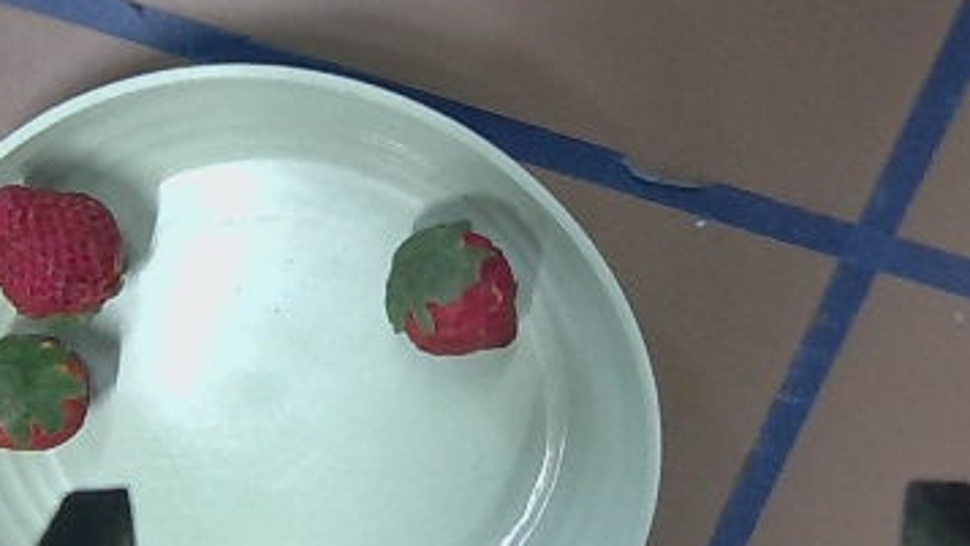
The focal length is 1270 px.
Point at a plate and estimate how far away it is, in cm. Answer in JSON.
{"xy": [387, 533], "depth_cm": 33.9}
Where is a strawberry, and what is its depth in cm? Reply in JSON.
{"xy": [452, 283], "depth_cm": 29.4}
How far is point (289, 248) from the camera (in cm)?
31.3
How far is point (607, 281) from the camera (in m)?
0.29
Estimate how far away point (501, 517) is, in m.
0.33
